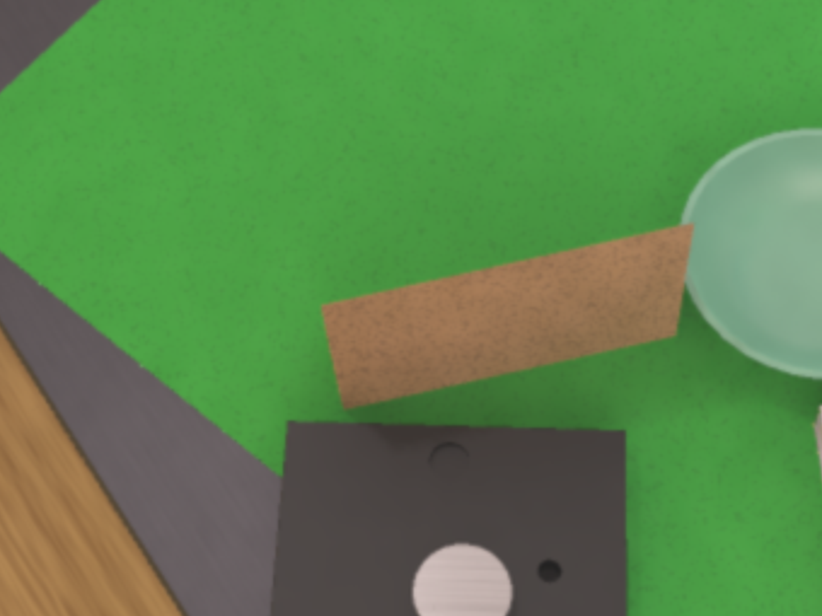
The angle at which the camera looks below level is 63°.
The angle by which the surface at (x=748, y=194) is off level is 46°.
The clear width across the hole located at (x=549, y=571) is 0.009 metres.
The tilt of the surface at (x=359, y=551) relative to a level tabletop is 0°.
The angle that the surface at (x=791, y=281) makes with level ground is 0°.
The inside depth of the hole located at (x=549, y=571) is 0.011 metres.
